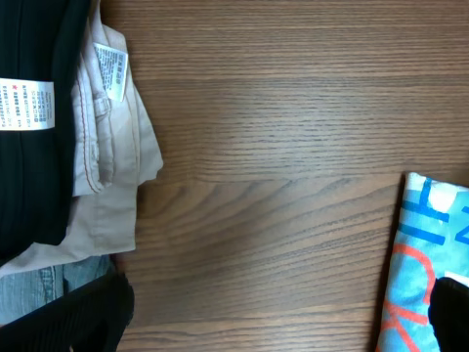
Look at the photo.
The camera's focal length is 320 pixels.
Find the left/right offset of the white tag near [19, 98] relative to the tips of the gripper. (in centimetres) 13.5 to the left
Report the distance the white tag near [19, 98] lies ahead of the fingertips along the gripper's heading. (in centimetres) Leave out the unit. 9.2
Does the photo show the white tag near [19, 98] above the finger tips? yes
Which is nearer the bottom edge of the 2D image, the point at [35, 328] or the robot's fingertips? the point at [35, 328]
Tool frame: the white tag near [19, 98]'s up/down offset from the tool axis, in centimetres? 3.7 up
